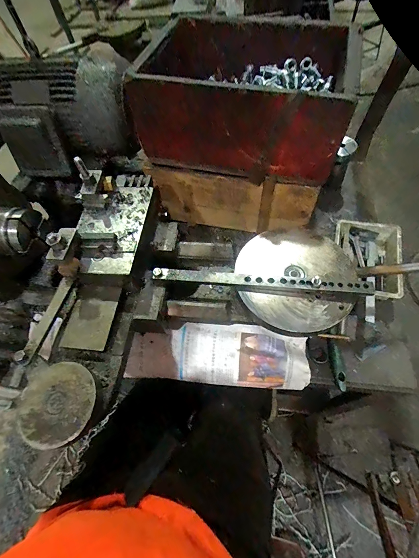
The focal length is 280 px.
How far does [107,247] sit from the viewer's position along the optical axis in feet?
1.407

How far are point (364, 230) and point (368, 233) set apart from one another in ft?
0.033

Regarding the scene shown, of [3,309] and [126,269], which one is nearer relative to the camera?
[126,269]

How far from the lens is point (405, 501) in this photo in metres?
0.471

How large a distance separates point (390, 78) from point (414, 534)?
2.905 ft

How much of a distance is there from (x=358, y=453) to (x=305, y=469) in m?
0.200

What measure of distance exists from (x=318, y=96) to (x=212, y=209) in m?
0.310

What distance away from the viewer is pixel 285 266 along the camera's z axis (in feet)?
1.516

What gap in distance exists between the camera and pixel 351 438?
3.405 feet

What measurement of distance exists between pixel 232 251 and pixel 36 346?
13.18 inches

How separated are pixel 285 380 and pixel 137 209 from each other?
39.4 cm

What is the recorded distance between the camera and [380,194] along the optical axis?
6.243 ft

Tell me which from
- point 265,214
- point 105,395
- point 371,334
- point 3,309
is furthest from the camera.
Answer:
point 265,214

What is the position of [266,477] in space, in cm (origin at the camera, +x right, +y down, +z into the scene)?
(10.0, 34.7, 49.4)

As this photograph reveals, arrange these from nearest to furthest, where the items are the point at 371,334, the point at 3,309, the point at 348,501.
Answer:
the point at 3,309 → the point at 371,334 → the point at 348,501

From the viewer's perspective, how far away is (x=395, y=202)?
1880mm

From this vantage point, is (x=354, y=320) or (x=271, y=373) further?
(x=354, y=320)

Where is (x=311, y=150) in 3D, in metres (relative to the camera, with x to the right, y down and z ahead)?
(0.167, -0.211, 0.463)

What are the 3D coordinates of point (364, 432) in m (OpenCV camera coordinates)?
(0.566, 0.562, 1.030)

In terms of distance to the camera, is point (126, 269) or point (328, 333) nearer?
point (126, 269)

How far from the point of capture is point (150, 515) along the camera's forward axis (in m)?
0.368

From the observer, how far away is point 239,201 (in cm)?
60.2

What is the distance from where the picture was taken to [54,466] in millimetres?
1099
